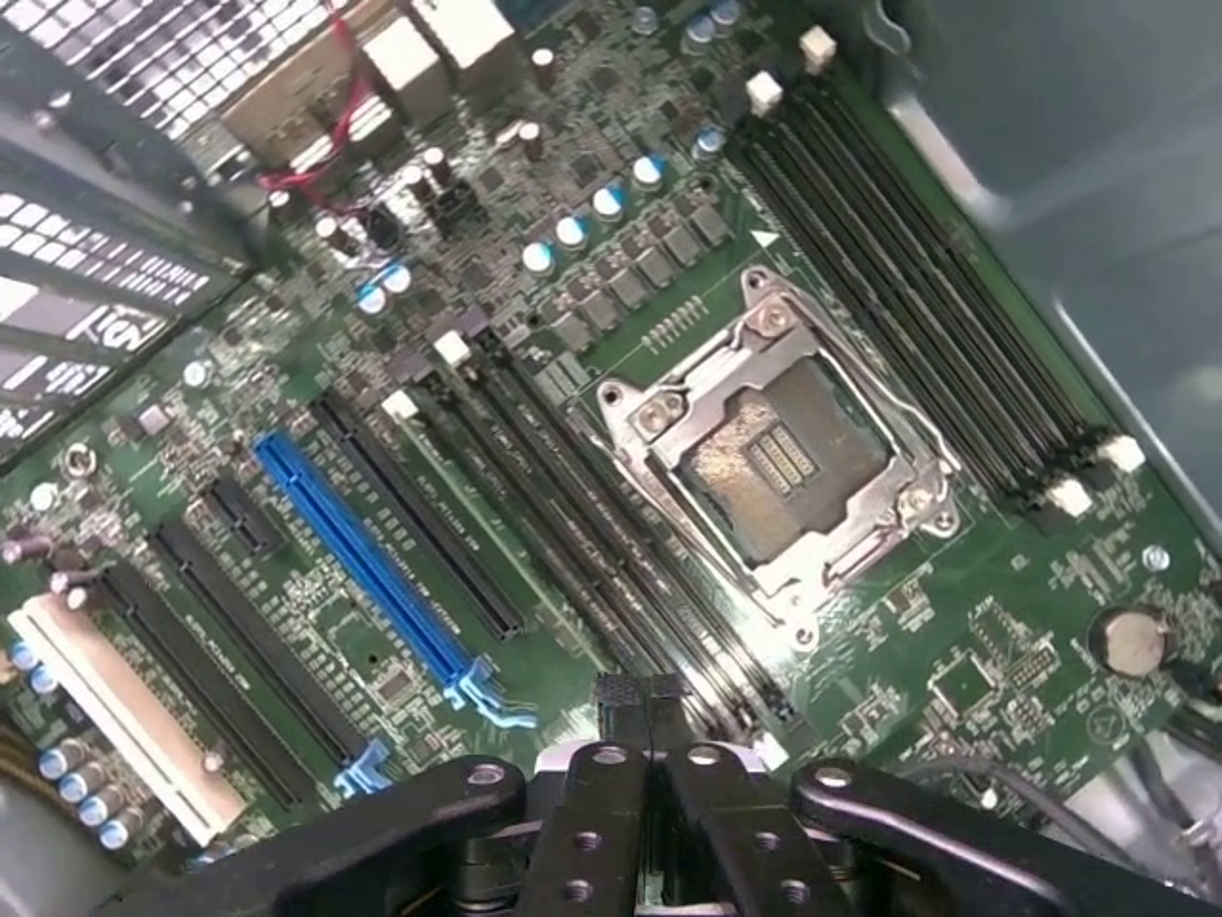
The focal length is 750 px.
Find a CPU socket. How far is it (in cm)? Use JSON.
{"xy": [787, 459], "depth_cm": 22.8}
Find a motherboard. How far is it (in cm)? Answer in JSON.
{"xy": [631, 367], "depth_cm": 22.8}
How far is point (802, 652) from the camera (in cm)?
23.2
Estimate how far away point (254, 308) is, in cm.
22.4
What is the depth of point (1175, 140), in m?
0.156
